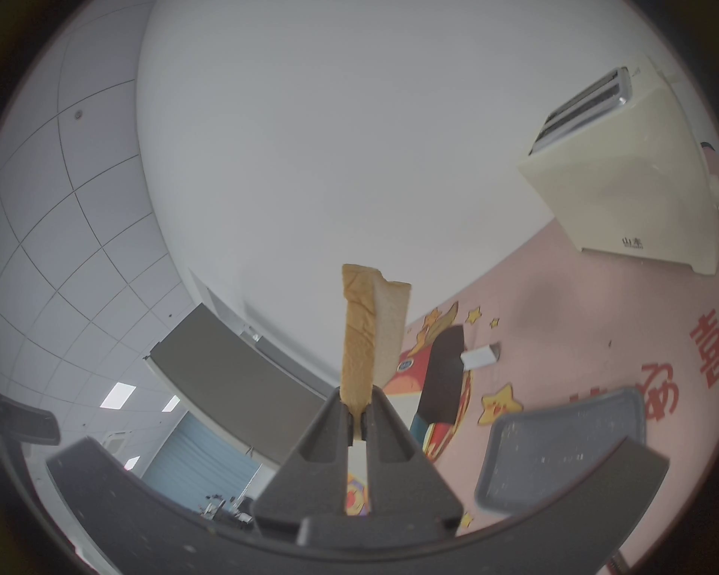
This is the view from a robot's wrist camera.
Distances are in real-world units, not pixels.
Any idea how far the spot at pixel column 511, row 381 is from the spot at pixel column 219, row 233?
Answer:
About 46.3 inches
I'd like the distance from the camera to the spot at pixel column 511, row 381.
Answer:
About 7.4 inches
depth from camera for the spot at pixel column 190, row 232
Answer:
About 41.0 inches
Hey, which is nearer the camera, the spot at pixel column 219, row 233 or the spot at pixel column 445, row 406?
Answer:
The spot at pixel column 445, row 406
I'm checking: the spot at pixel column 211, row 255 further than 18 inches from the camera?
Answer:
Yes
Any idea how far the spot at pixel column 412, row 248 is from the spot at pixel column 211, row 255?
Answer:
About 48.8 inches
